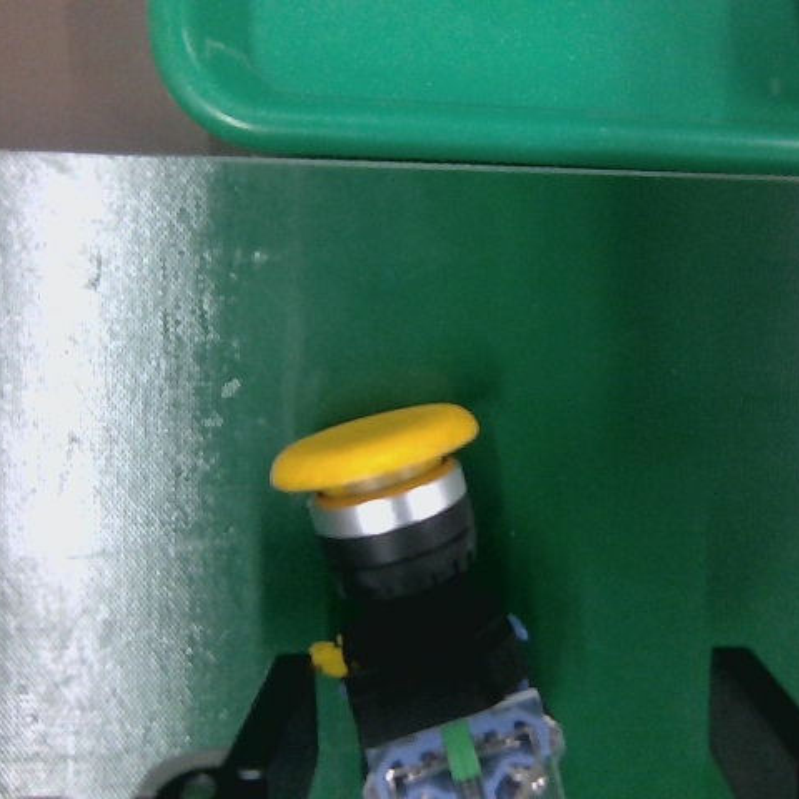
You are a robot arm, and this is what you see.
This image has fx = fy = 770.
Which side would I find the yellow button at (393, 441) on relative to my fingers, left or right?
Should be left.
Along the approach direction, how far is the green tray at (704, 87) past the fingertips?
Approx. 8 cm.
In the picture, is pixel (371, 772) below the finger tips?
Yes.
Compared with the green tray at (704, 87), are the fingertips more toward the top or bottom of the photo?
The fingertips are closer to the bottom edge than the green tray at (704, 87).
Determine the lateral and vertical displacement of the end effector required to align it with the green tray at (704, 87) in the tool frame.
You'd move 6 cm right and 14 cm up.
